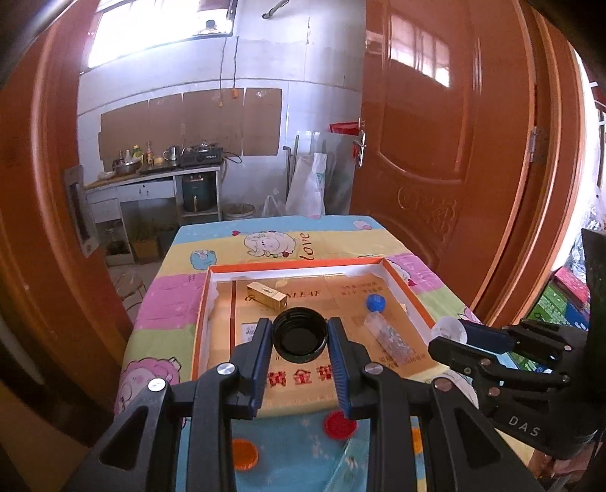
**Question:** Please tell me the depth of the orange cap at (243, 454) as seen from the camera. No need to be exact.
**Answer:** About 149 mm.

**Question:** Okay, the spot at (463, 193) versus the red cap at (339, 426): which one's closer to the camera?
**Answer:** The red cap at (339, 426).

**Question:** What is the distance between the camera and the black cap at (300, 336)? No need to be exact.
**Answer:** About 119 mm.

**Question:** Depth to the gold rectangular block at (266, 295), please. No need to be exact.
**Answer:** About 315 mm.

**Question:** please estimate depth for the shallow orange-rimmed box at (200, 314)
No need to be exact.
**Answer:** About 259 mm.

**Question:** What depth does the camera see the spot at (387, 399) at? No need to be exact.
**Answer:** About 62 mm.

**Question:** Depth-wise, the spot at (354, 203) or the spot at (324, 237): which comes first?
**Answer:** The spot at (324, 237).

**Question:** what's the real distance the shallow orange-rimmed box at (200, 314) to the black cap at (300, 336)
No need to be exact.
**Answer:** About 187 mm.

